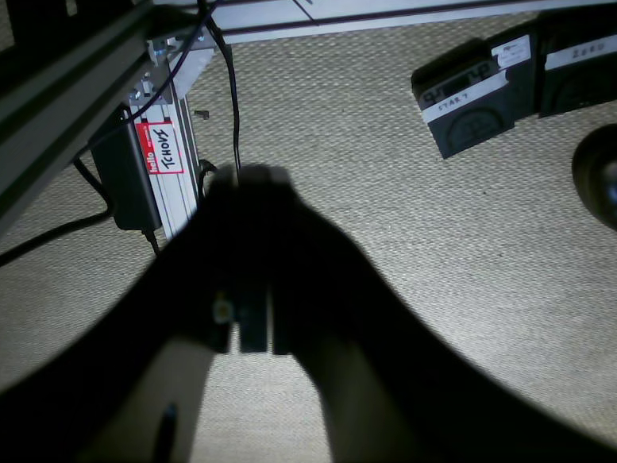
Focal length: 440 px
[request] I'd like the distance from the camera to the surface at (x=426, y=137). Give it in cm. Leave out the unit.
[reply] 60.9
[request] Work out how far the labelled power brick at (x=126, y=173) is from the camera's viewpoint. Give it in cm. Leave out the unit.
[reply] 54.2
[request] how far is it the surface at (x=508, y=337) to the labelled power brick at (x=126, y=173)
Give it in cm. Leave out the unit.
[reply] 72.9
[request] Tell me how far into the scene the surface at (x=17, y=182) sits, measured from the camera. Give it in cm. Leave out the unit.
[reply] 21.9
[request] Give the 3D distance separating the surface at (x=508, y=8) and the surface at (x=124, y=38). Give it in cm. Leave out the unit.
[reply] 37.9
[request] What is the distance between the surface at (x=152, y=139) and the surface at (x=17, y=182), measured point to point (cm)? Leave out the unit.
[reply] 32.6
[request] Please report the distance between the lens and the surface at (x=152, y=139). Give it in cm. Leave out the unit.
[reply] 53.0
